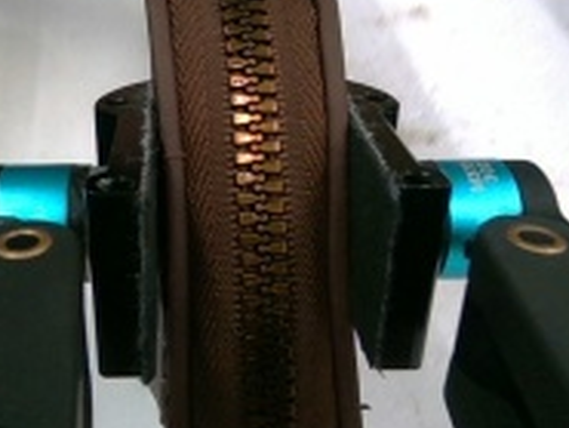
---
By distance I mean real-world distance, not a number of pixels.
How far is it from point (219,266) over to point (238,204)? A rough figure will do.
Just about 10 millimetres.
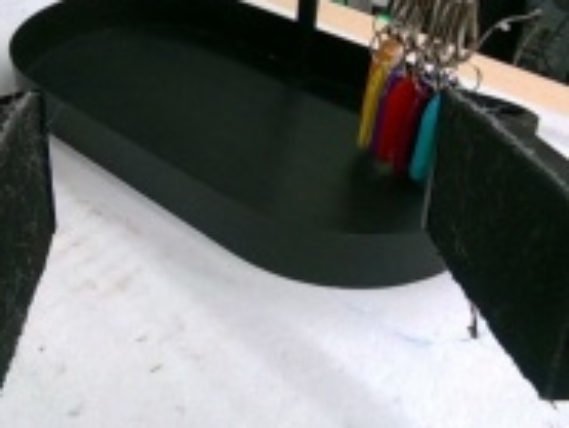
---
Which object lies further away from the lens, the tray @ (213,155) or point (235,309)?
The tray @ (213,155) lies farther out.
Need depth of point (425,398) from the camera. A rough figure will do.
Point (425,398) sits about 244 millimetres away.
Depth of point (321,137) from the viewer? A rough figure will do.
Estimated at 364 millimetres.
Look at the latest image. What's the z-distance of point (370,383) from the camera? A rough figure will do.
Roughly 247 millimetres from the viewpoint.
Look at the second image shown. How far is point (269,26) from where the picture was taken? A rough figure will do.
That's 417 millimetres.
